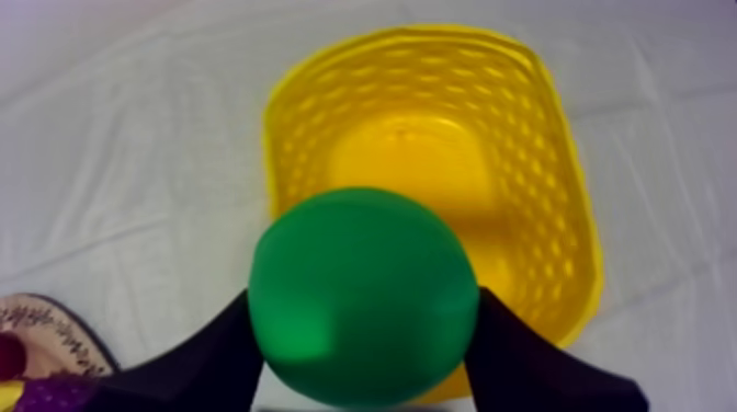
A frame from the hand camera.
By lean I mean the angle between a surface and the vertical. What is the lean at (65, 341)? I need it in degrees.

82

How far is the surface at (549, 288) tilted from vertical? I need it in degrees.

8

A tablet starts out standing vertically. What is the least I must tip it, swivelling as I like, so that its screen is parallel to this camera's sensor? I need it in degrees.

76

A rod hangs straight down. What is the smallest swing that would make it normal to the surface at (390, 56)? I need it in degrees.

88

